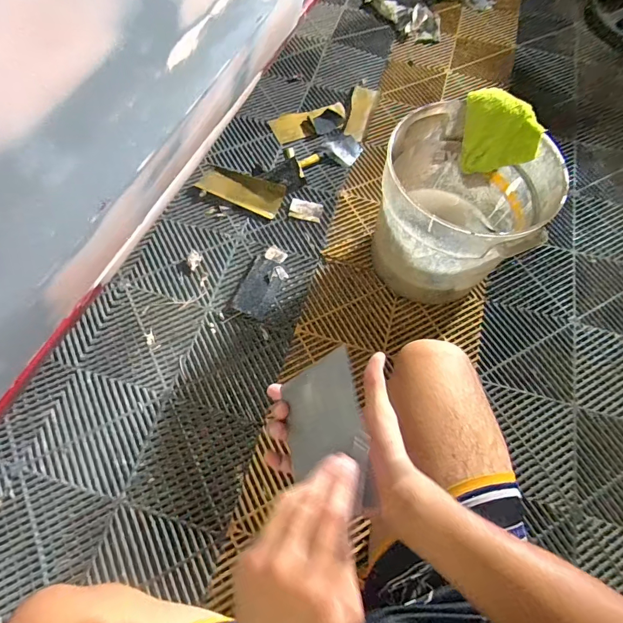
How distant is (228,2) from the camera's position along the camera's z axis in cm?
53.2

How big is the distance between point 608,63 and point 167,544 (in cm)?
140.9

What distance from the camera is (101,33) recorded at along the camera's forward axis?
0.387 m

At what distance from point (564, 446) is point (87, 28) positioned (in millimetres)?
928

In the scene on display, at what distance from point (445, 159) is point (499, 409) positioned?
520 millimetres

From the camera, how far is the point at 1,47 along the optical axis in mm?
309

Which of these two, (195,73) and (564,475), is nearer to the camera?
(195,73)

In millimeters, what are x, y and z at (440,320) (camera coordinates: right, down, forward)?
(282, 21, 876)

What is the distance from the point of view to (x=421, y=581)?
423 mm

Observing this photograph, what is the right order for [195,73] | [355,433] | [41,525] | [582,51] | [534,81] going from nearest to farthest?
[355,433]
[195,73]
[41,525]
[582,51]
[534,81]

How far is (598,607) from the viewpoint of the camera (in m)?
0.312

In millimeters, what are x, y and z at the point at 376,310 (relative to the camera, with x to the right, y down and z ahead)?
(144, -3, 895)

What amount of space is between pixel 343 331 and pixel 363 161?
467 mm

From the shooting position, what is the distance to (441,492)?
14.45 inches

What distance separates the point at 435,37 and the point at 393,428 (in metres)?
1.260

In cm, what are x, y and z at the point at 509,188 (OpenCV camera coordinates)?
(38.7, -24.1, 78.4)

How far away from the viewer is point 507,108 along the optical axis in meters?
0.683

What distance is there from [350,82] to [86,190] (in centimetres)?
91.8

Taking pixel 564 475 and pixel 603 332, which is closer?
pixel 564 475

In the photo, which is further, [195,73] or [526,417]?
[526,417]

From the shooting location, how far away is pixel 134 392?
2.585 feet

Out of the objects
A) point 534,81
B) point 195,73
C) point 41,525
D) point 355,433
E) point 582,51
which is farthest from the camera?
point 534,81

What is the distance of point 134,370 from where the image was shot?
80.6cm
